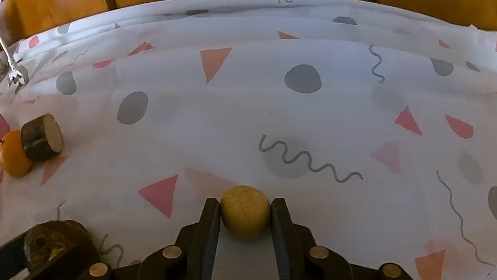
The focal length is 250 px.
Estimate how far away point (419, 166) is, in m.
0.137
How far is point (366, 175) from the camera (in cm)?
13.7
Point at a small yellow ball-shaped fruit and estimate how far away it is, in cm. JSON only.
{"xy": [244, 204], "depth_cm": 11.3}
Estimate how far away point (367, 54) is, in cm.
17.5
